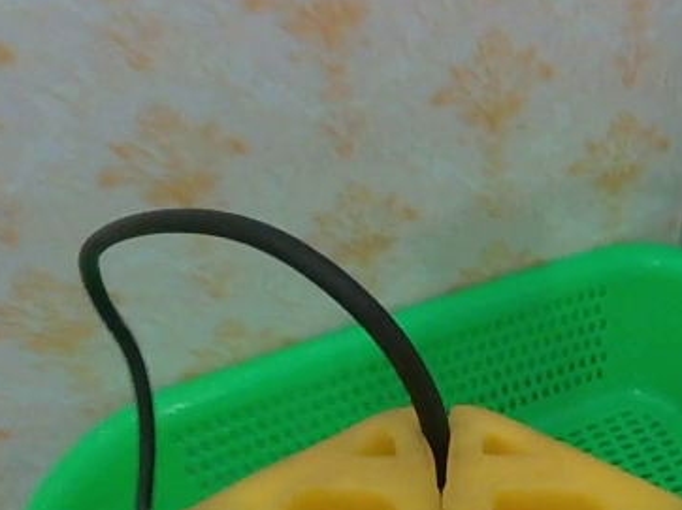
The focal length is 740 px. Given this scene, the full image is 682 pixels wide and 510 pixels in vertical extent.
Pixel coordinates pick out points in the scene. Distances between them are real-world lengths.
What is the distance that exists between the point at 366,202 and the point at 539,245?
0.11m

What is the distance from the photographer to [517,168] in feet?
1.18

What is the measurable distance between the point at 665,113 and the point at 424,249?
0.476 feet

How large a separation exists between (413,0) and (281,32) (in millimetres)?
55

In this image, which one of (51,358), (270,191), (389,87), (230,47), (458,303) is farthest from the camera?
(458,303)

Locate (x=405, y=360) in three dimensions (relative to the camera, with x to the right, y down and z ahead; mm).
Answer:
(8, 12, 85)

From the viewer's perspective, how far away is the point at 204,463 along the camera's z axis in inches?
15.61

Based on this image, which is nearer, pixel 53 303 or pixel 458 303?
pixel 53 303

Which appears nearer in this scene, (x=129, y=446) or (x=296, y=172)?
(x=296, y=172)

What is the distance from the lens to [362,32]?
0.964ft

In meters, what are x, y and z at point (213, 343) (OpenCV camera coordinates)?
(-0.061, 0.043, 0.385)

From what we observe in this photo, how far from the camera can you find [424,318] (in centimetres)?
39.3

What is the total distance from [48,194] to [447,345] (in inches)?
8.18

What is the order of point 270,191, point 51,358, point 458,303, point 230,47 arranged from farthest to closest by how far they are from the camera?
point 458,303, point 51,358, point 270,191, point 230,47

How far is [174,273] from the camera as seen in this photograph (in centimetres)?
35.2

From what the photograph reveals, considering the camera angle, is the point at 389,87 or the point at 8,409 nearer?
the point at 389,87

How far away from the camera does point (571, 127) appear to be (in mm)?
352

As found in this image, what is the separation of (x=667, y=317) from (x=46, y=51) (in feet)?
1.11

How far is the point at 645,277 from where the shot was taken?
0.40 meters

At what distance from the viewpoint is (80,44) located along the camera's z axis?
0.27 meters

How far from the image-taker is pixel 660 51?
1.092 ft

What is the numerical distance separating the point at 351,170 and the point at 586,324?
0.587 ft

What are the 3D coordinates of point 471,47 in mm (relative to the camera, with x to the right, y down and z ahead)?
(57, -90, 310)
